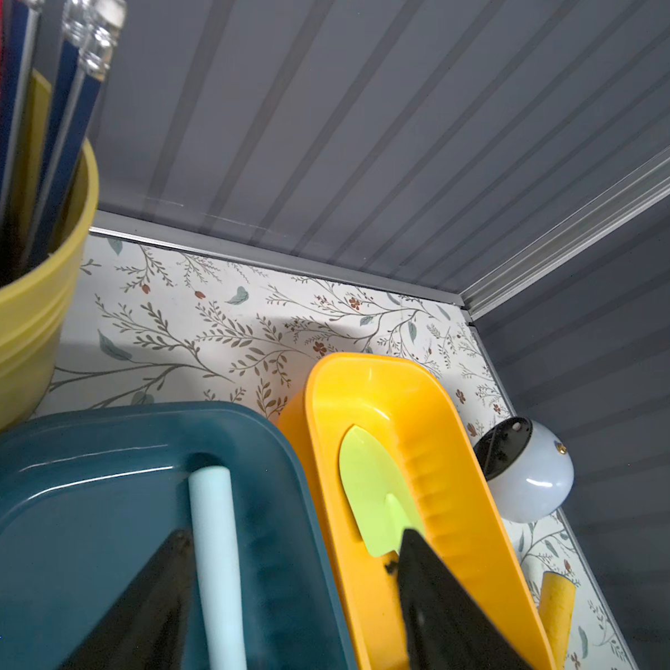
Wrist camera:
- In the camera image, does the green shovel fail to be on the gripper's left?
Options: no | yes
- yes
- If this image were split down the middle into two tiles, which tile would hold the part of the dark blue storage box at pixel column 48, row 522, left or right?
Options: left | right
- left
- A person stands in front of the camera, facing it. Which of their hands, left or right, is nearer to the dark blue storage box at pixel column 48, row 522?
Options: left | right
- right
